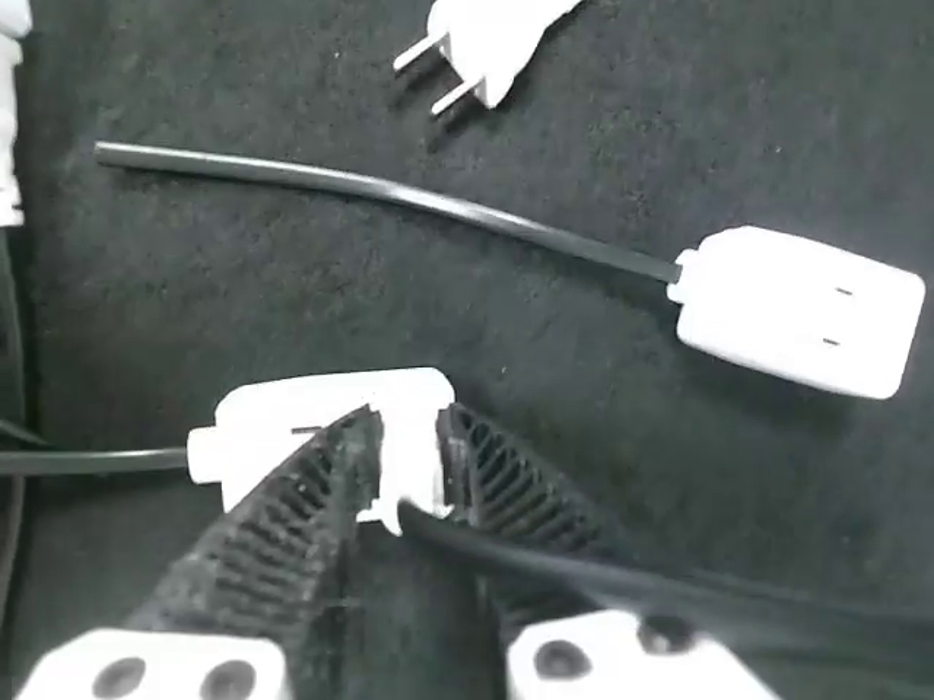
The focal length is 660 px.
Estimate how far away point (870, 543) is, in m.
0.17
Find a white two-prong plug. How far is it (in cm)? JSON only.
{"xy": [488, 40], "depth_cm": 14.2}
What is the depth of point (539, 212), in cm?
15.8
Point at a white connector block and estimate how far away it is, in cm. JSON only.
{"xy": [815, 314], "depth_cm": 14.2}
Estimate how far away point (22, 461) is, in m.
0.14
